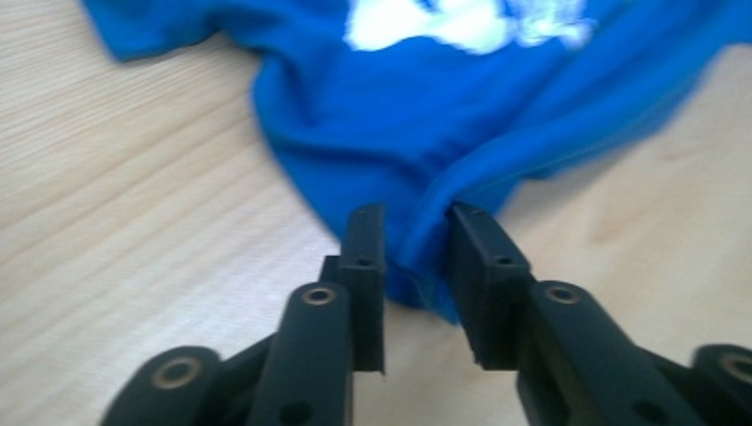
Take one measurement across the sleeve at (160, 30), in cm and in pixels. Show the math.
Physical size ~ 4.2 cm
Edges: (98, 30), (213, 30)
Apparent size = 213 - 98 = 115 px
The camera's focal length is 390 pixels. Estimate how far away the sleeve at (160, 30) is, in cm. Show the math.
Depth = focal length * physical size / apparent size = 390 * 4.2 / 115 = 14.2 cm
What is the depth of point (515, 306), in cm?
7.5
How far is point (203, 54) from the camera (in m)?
0.155
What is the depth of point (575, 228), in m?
0.147
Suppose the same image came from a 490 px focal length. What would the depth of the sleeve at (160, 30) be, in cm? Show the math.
Depth = focal length * physical size / apparent size = 490 * 4.2 / 115 = 17.9 cm
